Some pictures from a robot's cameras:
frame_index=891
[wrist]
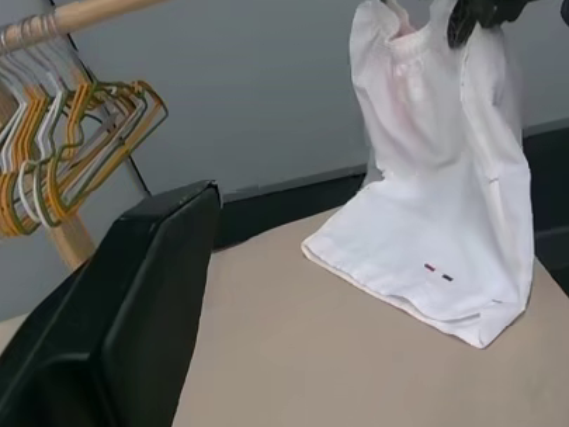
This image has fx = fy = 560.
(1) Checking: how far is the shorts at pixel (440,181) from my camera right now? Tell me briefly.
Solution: Close to 22.9 in.
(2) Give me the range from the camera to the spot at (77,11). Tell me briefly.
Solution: 23.1 in.
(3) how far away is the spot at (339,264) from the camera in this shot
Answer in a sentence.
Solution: It's roughly 21.6 in from the lens.
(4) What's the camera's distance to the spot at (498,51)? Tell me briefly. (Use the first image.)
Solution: 18.0 in, roughly.
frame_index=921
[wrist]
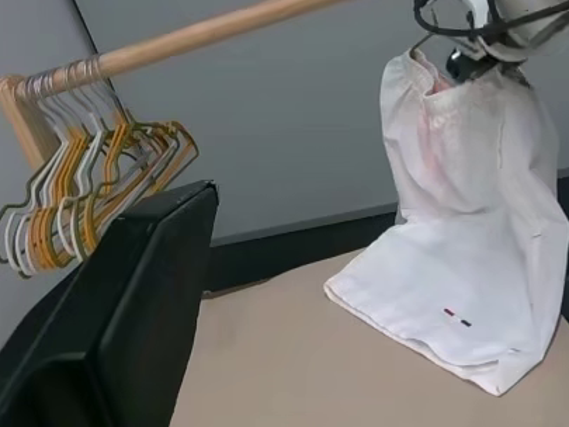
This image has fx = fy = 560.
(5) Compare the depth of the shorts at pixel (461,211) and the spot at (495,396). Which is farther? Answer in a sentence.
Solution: That would be the shorts at pixel (461,211).
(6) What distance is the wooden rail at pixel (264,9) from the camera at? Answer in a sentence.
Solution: That's 23.7 in.
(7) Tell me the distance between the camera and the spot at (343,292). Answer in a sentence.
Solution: That's 23.2 in.
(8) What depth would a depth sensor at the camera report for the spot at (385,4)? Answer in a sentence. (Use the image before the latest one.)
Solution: The camera is 23.4 in from the spot at (385,4).
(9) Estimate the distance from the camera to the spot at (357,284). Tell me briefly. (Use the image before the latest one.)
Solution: 20.2 in from the camera.
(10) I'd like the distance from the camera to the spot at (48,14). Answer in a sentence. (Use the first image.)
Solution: Its depth is about 22.8 in.
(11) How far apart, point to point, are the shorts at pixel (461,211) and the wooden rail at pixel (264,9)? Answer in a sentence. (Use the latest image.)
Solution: It comes to 12.3 in.
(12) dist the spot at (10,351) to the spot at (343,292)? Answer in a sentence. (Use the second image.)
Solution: My estimate is 21.1 in.
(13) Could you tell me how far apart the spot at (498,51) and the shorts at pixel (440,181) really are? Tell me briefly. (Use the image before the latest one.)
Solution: Around 6.5 in.
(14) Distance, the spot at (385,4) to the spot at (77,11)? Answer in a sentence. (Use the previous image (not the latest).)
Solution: I'd say 12.9 in.
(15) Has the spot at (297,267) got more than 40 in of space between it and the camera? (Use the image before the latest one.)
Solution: No
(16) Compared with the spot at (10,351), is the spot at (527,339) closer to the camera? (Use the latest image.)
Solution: No
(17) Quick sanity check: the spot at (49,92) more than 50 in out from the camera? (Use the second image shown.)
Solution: No
